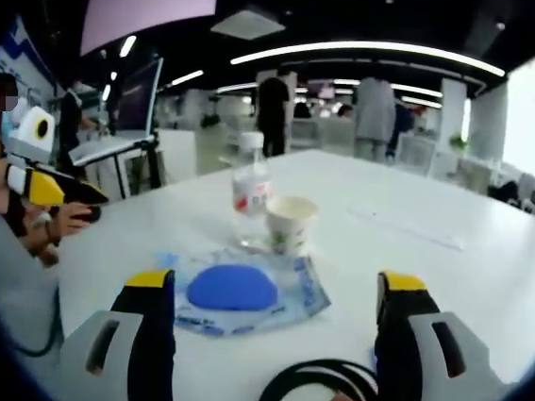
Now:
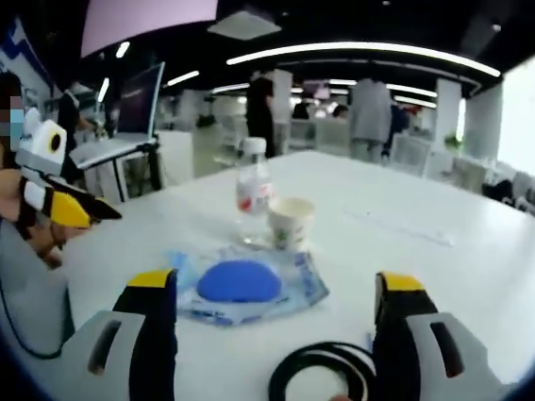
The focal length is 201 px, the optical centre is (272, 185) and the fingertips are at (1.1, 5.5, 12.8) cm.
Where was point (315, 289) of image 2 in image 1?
[315, 299]
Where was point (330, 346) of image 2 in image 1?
[329, 363]
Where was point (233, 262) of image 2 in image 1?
[227, 266]
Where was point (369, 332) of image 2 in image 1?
[371, 346]
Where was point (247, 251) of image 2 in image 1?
[243, 254]
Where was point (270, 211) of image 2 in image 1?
[268, 212]
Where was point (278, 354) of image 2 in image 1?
[273, 369]
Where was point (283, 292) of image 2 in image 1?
[280, 301]
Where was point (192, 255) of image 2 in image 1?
[183, 257]
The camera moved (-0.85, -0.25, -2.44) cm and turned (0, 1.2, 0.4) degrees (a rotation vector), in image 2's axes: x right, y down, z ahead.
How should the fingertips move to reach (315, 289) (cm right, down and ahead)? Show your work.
Match in image 1: (315, 299)
Lens distortion: too large to triangulate
Depth by eye ≈ 22.1 cm
Right of the camera ≈ 5.3 cm
Down from the camera ≈ 12.9 cm
Offset = (right, down, depth) - fingertips = (5.3, 12.9, 22.1) - (1.1, 5.5, 12.8) = (4.2, 7.4, 9.3) cm
Between the fingers? no
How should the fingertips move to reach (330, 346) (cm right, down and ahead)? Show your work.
Match in image 1: (329, 363)
Lens distortion: too large to triangulate
Depth by eye ≈ 15.4 cm
Right of the camera ≈ 6.1 cm
Down from the camera ≈ 17.0 cm
Offset = (right, down, depth) - fingertips = (6.1, 17.0, 15.4) - (1.1, 5.5, 12.8) = (5.0, 11.5, 2.6) cm
Between the fingers? no
